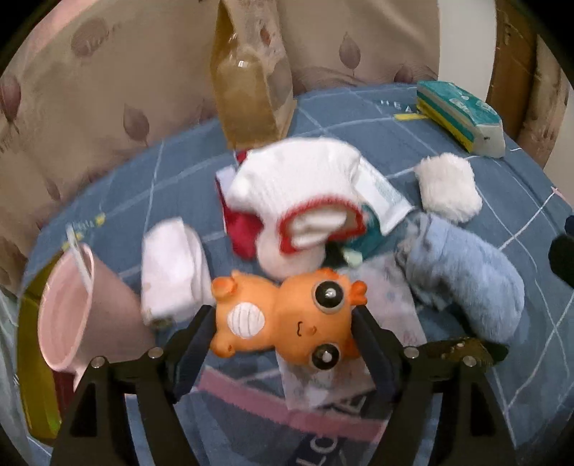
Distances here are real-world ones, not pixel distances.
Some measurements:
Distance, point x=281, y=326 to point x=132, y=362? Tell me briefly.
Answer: 7.1 centimeters or so.
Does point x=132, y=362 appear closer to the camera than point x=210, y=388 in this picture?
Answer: Yes.
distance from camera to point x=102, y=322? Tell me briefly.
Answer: Estimated at 9.4 centimeters.
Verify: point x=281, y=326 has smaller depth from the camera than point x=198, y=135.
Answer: Yes.
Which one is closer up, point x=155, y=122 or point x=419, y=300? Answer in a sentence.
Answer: Point x=419, y=300 is nearer the lens.
